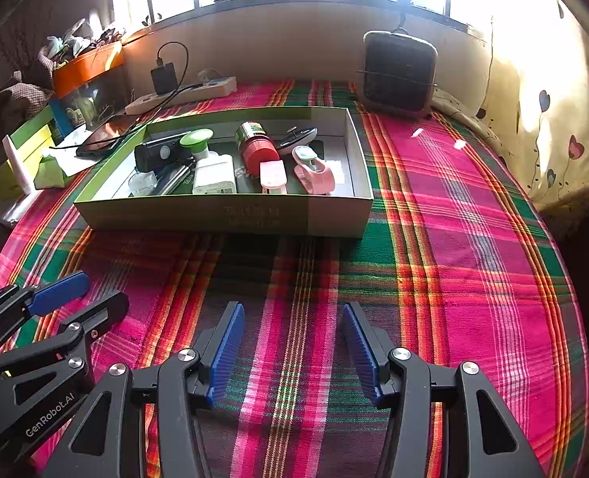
Q: From where this photo was taken, how far away is the point at 252,395?
A: 98 mm.
Q: If I'm looking through this camera, how far away is the point at 87,204?
A: 147 mm.
Q: What's the distance from my viewpoint to the point at 132,221?
A: 161 mm.
Q: Report the depth value at the point at 424,124.
A: 306 mm.
Q: Based on this photo, what's the distance between the point at 342,176 and the point at 424,124?
A: 226 mm.
Q: Which is at a greater distance from the camera, the point at 342,176 or the point at 335,367?
A: The point at 342,176.
Q: The point at 159,210 — depth?
A: 150 mm.
